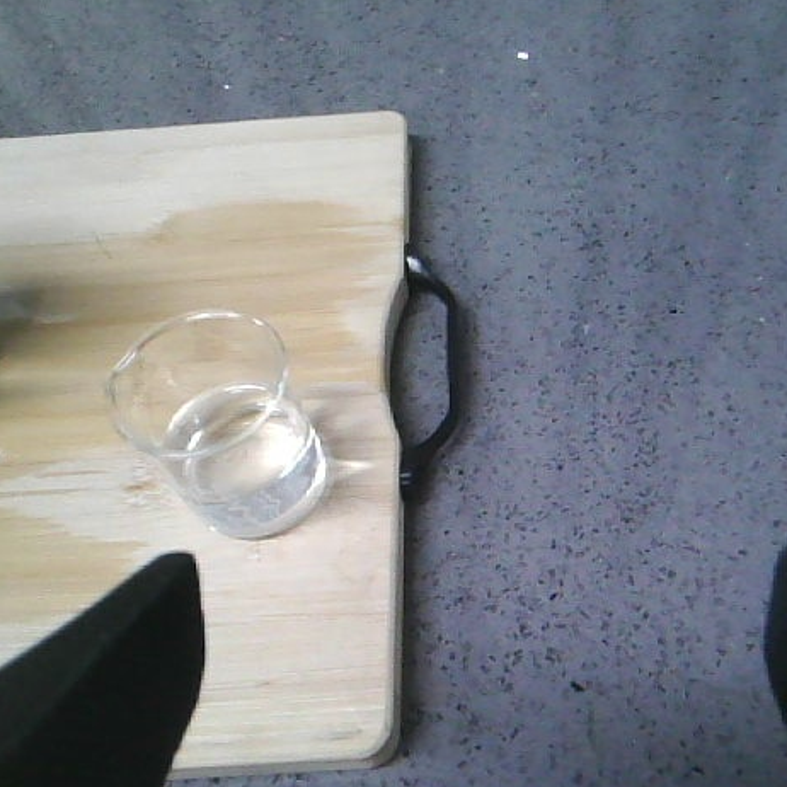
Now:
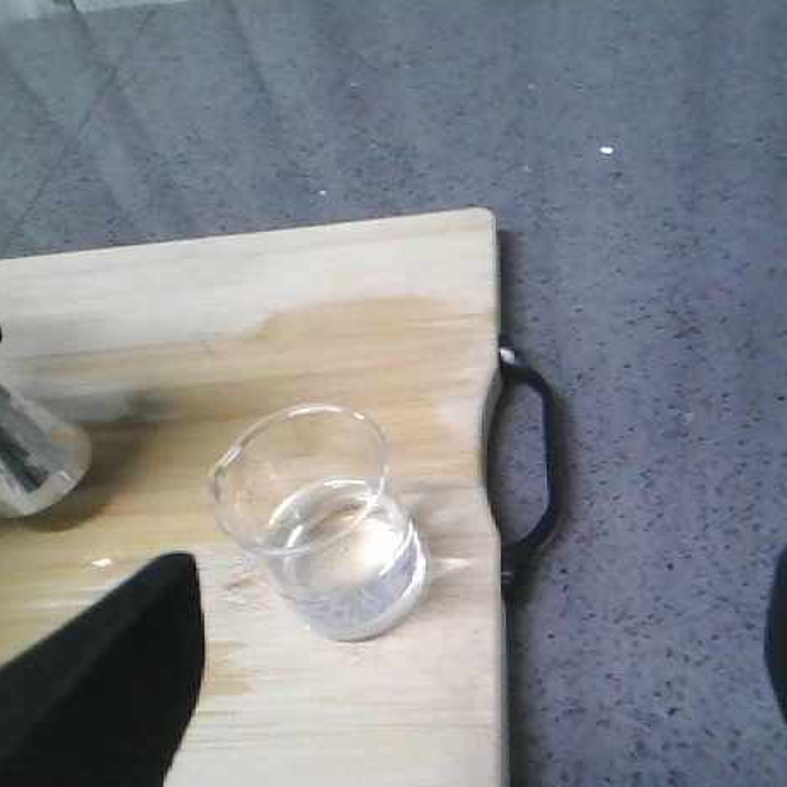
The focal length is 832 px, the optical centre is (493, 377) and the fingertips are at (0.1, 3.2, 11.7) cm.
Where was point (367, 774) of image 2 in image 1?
[268, 659]
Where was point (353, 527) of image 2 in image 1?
[253, 431]
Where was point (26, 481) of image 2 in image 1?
out of view
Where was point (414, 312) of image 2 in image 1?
[320, 218]
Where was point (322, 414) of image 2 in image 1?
[222, 320]
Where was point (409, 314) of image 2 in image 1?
[315, 219]
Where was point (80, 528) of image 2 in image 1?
out of view
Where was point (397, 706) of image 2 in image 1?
[297, 597]
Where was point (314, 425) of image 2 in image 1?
[213, 330]
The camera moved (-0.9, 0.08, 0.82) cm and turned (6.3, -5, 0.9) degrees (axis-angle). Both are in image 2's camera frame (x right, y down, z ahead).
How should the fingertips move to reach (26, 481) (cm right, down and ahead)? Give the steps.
Same point in image 1: out of view, so can't triangulate
Estimated depth ≈ 28.6 cm
Right of the camera ≈ -15.9 cm
Down from the camera ≈ 3.5 cm
From the fingertips = (right, down, depth) - fingertips = (-15.9, 3.5, 28.6) - (0.1, 3.2, 11.7) = (-16.0, 0.3, 16.9) cm
Would closing now pinch that exact spot? no
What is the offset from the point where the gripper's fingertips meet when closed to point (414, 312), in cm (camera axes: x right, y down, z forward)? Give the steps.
Same point in image 1: (320, 218)
Lens distortion: small
Without the rotation = (320, 218) rotated by (-6.3, 5, -0.9) degrees = (395, 315)
Parallax in x = 395 - 414 = -19 px
Pixels from centre = 395 - 493 = -98 px
Depth = (focal length × move right - pixels from centre × move ahead) / parallax = (832 × (-0.9) - (-98) × 0.82) / (-19) = (-748.8 - (-80.36)) / (-19) = -668.44 / (-19) = 35.2 cm
Right of the camera = (x - centre x) × depth / focal length = (414 - 493) × 35.2 / 832 = -3.3 cm
Down from the camera = (y - centre y) × depth / focal length = (312 - 377) × 35.2 / 832 = -2.8 cm
From the fingertips = (right, down, depth) - fingertips = (-3.3, -2.8, 35.2) - (0.1, 3.2, 11.7) = (-3.4, -6.0, 23.5) cm
Would closing now pinch that exact spot? no
